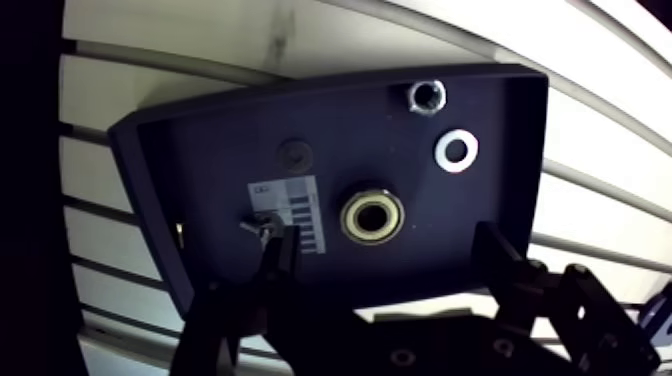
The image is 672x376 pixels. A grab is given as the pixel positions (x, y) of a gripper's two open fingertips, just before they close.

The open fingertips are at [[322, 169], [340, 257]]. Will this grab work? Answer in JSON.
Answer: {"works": false, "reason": "slips"}

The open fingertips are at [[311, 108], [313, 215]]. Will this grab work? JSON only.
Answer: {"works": false, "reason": "misses"}

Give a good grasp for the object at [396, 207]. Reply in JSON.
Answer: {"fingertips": [[321, 224], [420, 197]]}

